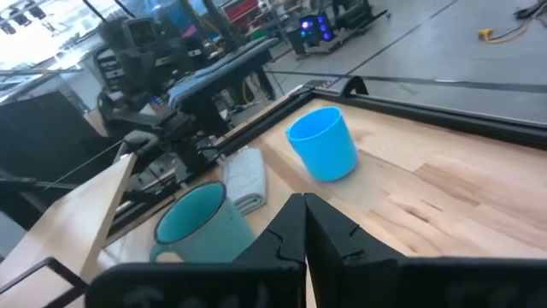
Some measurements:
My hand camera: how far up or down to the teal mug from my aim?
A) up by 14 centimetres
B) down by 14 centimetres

B)

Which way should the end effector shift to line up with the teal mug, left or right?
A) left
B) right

A)

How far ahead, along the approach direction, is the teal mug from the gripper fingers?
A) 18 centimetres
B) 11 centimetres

A)

